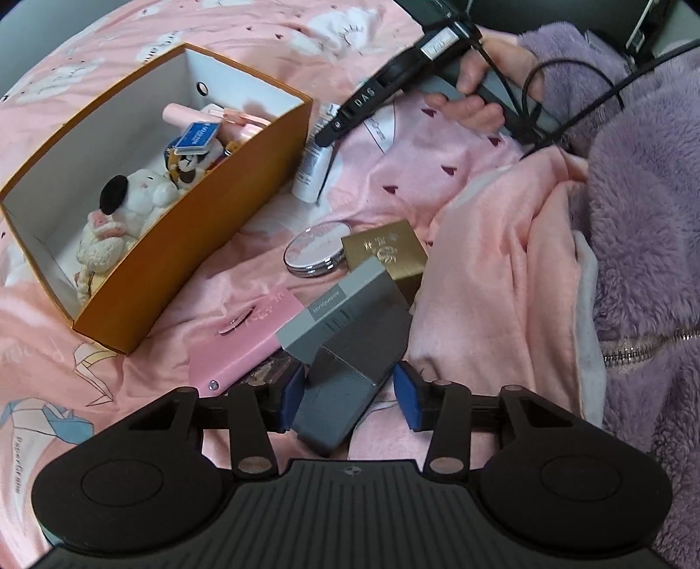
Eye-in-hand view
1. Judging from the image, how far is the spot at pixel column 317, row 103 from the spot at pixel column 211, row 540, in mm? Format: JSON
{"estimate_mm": 411}
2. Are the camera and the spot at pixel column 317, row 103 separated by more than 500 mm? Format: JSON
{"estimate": false}
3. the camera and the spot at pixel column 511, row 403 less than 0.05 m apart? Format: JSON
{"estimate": false}
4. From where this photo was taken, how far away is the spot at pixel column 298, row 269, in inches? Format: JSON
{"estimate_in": 11.4}
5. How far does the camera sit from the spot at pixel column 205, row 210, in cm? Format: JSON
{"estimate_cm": 26.0}
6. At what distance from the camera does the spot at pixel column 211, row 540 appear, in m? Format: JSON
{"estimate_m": 0.038}
